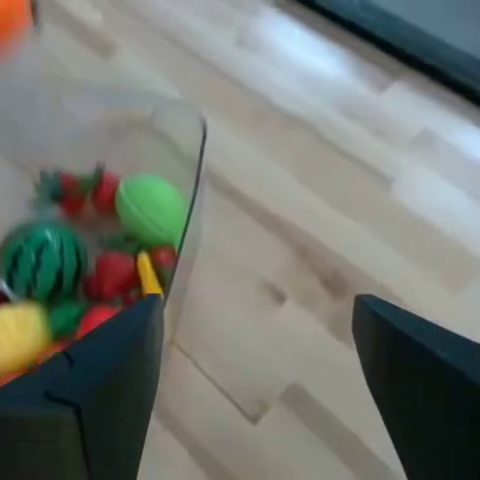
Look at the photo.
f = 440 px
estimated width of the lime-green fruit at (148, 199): 5.4 centimeters
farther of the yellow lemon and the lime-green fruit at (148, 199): The lime-green fruit
